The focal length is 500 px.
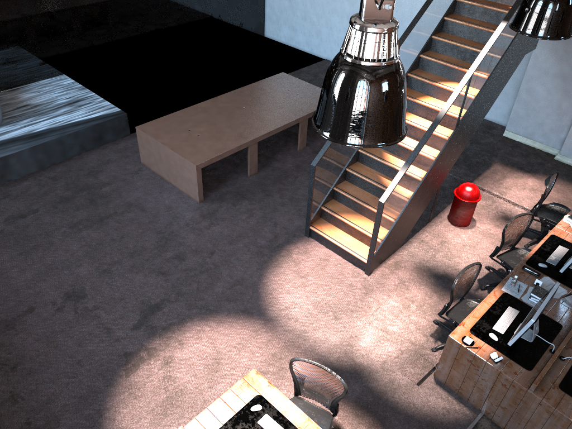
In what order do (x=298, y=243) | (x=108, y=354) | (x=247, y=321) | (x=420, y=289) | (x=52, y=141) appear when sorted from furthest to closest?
1. (x=52, y=141)
2. (x=298, y=243)
3. (x=420, y=289)
4. (x=247, y=321)
5. (x=108, y=354)

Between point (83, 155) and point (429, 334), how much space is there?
672cm

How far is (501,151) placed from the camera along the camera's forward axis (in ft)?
32.1

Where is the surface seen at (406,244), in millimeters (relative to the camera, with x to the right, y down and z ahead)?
(1813, 458, 7460)

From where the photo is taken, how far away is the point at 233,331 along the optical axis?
6072mm

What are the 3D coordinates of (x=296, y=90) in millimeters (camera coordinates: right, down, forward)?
(217, -2466, 9874)

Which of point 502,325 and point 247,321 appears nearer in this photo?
point 502,325

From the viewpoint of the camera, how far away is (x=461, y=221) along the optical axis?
7782mm

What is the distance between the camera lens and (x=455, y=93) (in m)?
6.29

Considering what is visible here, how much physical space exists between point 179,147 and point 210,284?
2.53m

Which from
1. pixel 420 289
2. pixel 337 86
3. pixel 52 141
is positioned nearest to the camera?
pixel 337 86

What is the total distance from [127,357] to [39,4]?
24.9 ft

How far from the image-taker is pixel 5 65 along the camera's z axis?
9.74 m

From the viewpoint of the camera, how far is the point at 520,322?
17.8 ft

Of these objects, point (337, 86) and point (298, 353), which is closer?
point (337, 86)

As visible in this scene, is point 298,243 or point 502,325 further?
point 298,243

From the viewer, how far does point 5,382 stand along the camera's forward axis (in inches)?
213

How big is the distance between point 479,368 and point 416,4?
27.7 feet

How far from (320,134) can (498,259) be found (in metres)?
5.98

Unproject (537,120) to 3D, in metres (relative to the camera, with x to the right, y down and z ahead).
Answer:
(4.93, -1.85, 9.74)

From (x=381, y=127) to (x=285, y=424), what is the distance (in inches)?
126

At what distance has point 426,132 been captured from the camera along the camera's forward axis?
20.5 ft

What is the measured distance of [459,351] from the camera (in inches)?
205
